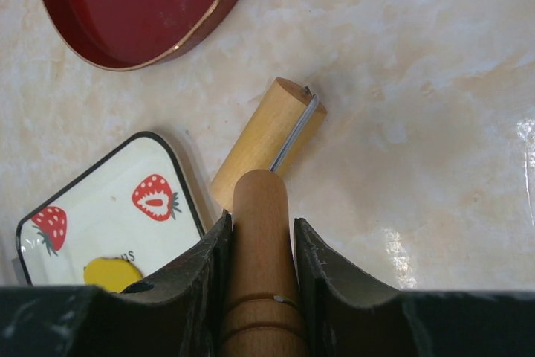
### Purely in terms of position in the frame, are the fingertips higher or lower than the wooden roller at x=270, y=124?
Lower

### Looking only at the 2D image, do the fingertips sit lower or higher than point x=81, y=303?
Higher

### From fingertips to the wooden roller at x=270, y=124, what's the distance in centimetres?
Around 7.1 cm

